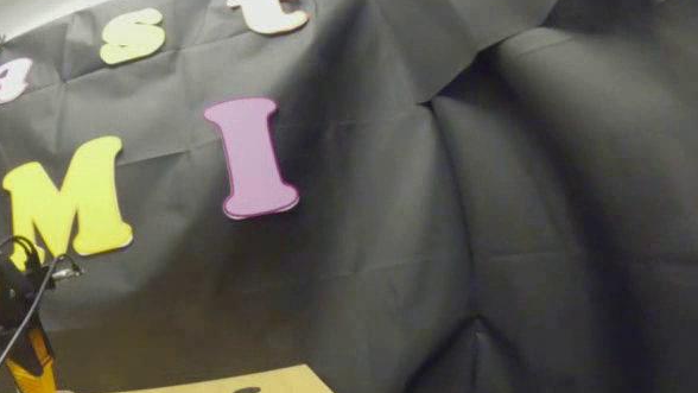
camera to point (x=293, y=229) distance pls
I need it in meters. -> 0.790
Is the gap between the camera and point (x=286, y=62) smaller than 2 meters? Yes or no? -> yes
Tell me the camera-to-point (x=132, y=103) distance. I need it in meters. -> 0.875
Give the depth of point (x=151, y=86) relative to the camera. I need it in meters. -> 0.902
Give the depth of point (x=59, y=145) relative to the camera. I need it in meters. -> 0.805
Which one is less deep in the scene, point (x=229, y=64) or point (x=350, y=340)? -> point (x=350, y=340)
